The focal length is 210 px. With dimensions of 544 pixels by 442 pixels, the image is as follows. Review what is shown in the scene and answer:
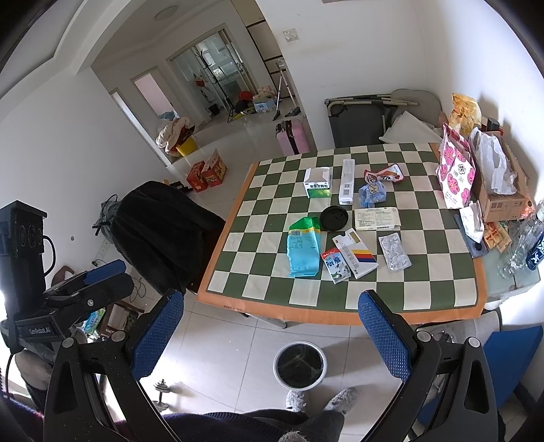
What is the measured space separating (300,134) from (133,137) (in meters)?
2.452

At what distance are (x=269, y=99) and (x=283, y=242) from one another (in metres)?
3.707

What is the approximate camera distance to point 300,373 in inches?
36.22

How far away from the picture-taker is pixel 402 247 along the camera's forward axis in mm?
493

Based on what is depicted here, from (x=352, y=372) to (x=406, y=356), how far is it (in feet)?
3.808

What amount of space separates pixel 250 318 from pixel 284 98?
12.865 ft

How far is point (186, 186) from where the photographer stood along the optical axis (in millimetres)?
2613

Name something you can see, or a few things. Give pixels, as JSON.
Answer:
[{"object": "cardboard box", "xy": [502, 208]}, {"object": "pink floral bag", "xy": [455, 176]}]

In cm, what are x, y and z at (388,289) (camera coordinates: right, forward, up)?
(29.7, 45.2, -14.5)

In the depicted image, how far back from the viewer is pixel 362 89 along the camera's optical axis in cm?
108.9

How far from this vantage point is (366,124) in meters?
1.201

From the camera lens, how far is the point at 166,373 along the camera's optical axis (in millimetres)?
1228

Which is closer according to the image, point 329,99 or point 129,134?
point 329,99

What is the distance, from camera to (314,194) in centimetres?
71.4

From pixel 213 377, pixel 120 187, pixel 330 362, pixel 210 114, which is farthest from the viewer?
pixel 210 114

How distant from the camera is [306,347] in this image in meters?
0.892

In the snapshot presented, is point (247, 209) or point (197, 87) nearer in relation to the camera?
point (247, 209)

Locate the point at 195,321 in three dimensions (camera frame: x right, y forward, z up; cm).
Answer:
(-58.4, 144.9, -69.4)
